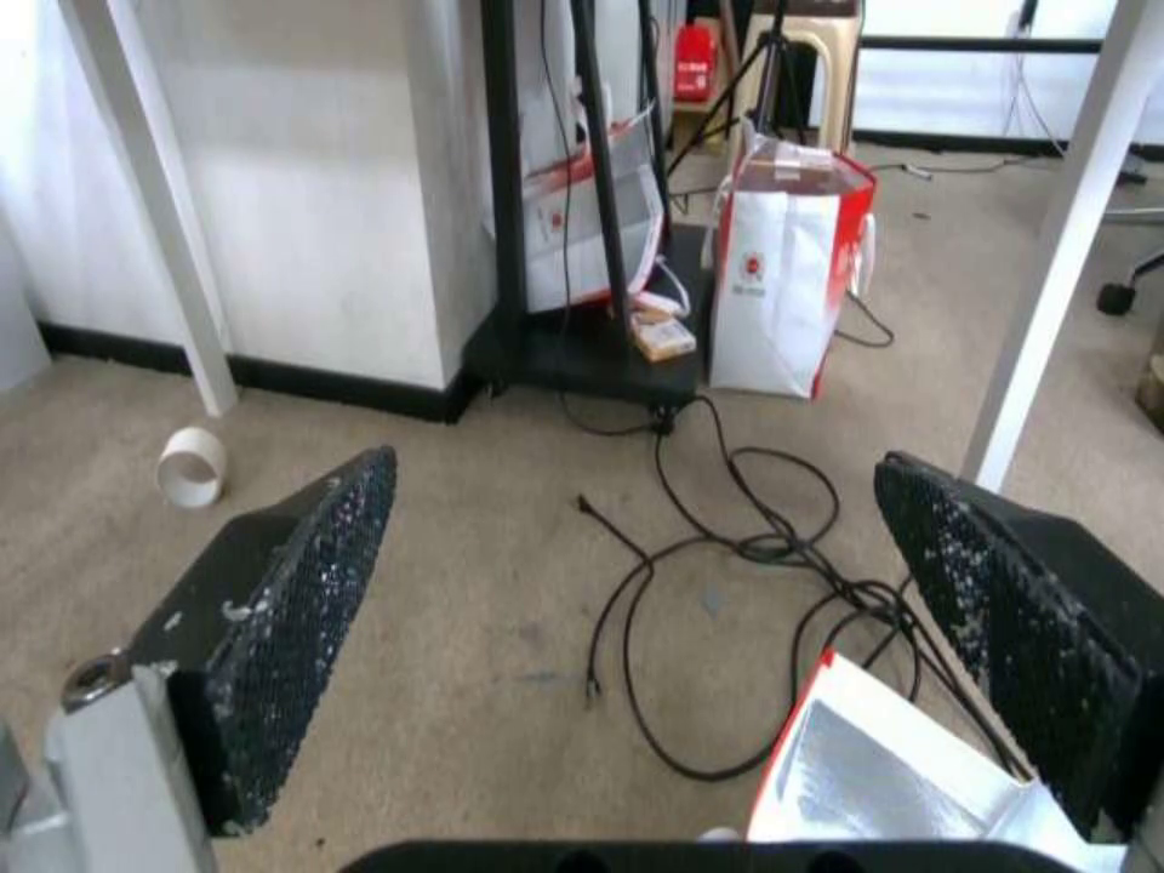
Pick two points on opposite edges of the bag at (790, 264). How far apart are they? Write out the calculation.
True span ≈ 24.9 cm
Opposite edges: (718, 260), (856, 269)
Apparent span = √((856 - 718)² + (269 - 260)²) = 138 px
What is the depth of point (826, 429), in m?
1.020
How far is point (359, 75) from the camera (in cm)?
81.3
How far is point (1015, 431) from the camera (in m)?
0.668
